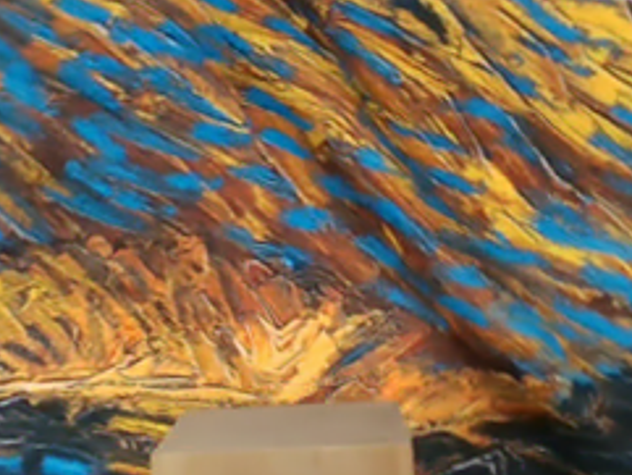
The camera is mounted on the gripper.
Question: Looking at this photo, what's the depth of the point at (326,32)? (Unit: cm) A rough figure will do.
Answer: About 49 cm.

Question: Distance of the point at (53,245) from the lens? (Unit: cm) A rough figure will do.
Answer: I'd say 49 cm.

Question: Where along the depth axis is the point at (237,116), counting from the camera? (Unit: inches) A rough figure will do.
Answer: I'd say 19 in.

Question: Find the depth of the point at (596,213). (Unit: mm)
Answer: Somewhere near 493 mm.

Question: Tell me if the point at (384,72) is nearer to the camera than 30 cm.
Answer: no

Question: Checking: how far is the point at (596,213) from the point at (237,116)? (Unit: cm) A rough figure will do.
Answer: Around 15 cm, point to point.

